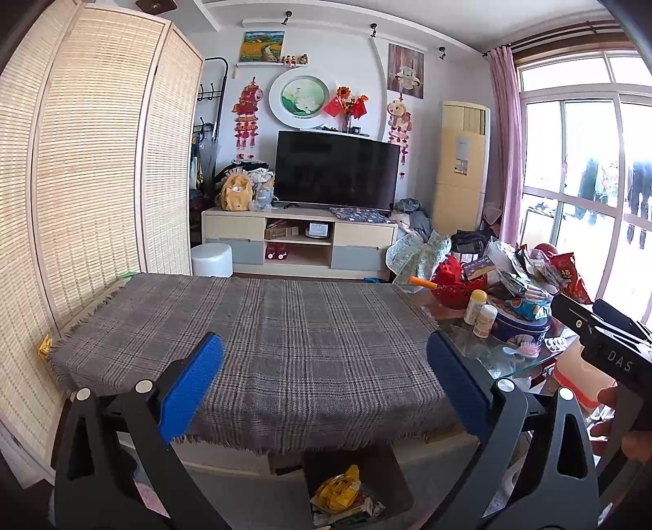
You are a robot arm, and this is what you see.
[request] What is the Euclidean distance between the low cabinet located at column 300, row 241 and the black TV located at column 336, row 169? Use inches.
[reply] About 28.5 inches.
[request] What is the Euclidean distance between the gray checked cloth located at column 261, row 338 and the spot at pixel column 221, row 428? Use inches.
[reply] About 8.9 inches.
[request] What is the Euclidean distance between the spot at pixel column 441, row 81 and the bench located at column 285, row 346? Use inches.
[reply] About 112.9 inches.
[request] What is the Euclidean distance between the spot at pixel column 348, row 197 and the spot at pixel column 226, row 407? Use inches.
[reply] About 79.3 inches.
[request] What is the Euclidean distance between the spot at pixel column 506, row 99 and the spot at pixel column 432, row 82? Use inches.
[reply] About 32.8 inches.
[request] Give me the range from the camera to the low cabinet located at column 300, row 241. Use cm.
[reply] About 187.4 centimetres.
